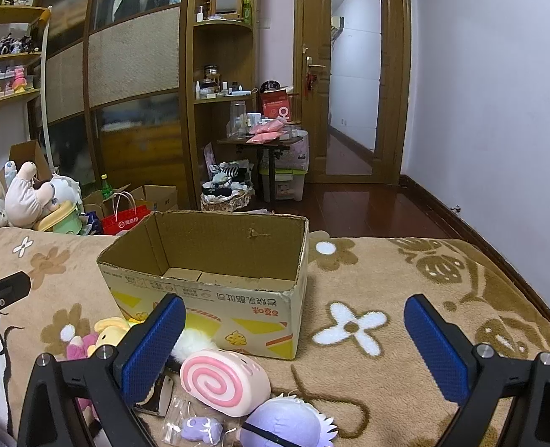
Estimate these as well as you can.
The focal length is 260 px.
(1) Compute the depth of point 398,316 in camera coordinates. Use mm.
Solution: I'd estimate 298mm.
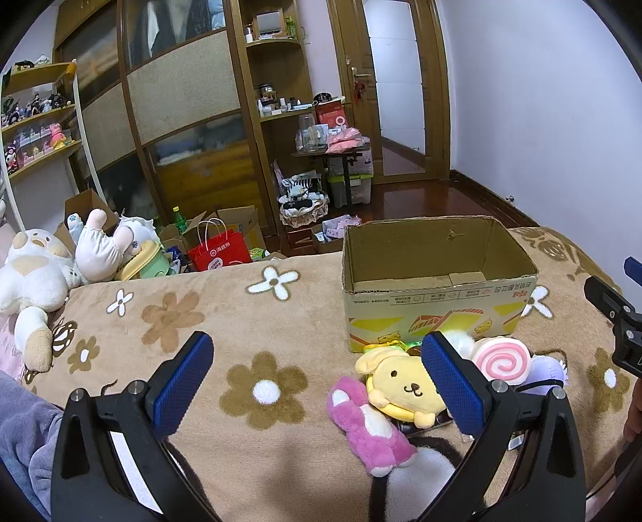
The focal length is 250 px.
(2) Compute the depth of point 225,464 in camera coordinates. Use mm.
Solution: I'd estimate 193mm.
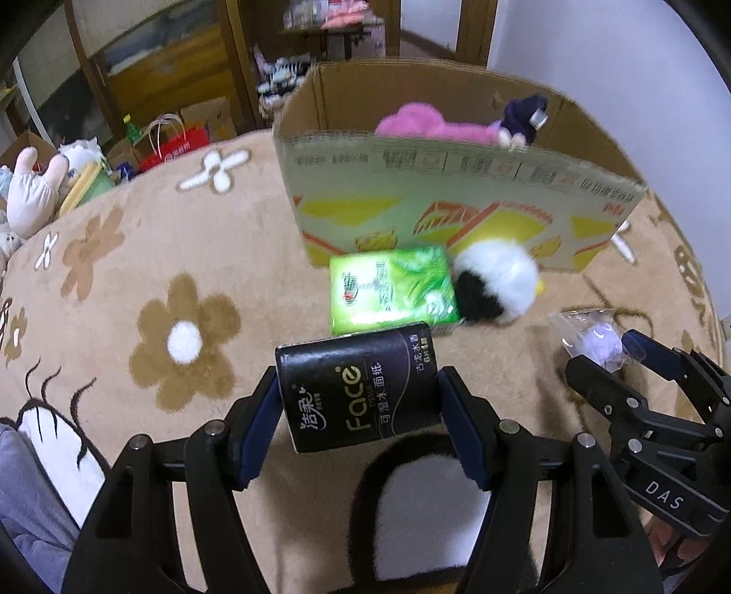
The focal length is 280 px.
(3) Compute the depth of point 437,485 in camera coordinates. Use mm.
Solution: I'd estimate 138mm.
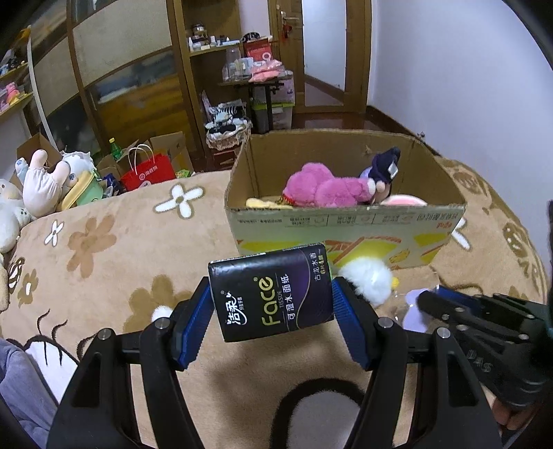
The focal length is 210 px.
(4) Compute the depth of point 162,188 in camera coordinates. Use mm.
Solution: I'd estimate 381mm.
